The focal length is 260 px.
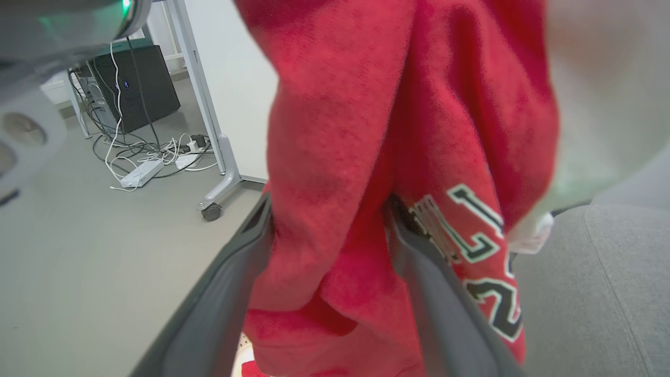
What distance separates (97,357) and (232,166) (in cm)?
61.8

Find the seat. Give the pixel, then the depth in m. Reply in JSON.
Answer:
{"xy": [602, 273], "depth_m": 0.264}

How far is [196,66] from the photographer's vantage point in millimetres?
748

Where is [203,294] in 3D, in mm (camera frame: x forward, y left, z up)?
(61, 31, -26)

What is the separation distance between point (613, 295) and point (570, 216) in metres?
0.15

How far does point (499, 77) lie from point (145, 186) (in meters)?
1.30

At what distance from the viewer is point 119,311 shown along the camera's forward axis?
1.985 ft

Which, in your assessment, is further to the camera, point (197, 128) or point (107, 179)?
point (197, 128)

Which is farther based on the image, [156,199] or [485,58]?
[156,199]

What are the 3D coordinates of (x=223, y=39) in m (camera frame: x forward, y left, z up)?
(0.670, 0.293, 0.393)

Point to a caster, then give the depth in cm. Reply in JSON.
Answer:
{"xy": [212, 212], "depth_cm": 84.8}

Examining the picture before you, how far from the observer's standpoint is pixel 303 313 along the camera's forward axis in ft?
0.37

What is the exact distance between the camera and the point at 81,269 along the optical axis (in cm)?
71.6

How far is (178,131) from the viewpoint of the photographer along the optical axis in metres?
1.59

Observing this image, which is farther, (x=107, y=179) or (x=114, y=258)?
(x=107, y=179)

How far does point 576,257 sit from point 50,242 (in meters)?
1.37

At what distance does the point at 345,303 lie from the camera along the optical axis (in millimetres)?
102

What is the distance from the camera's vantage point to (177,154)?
1.24 metres

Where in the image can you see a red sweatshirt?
(345, 105)

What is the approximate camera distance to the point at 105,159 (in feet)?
4.22
